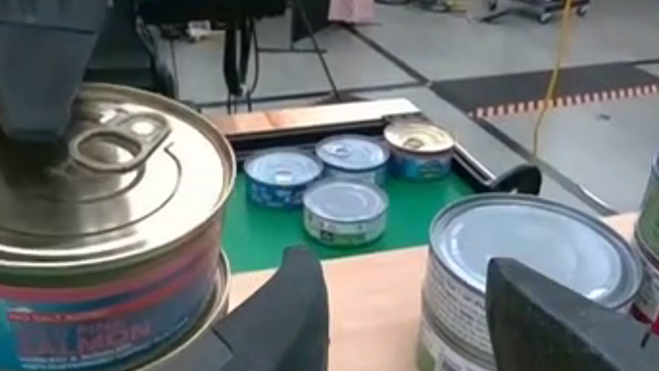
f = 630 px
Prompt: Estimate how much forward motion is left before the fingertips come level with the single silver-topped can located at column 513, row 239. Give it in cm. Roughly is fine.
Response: 14

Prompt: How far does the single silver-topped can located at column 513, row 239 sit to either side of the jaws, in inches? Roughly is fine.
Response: right 2

